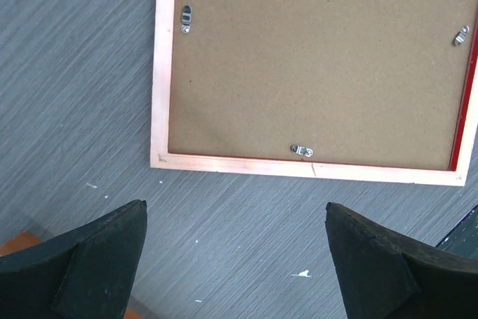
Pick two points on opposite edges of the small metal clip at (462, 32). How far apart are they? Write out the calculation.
Actual size ≈ 2.4 cm
Endpoints: (455, 45), (467, 26)
Apparent size = √((467 − 455)² + (45 − 26)²) = 22 px
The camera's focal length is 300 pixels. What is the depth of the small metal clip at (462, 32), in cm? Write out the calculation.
Depth = focal length × actual size ÷ apparent size = 300 × 2.4 ÷ 22 = 32.7 cm
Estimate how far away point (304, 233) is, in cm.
33.6
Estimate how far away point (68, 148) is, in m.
0.290
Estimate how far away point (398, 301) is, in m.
0.081
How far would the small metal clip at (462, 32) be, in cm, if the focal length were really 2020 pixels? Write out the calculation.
Depth = focal length × actual size ÷ apparent size = 2020 × 2.4 ÷ 22 = 220.4 cm
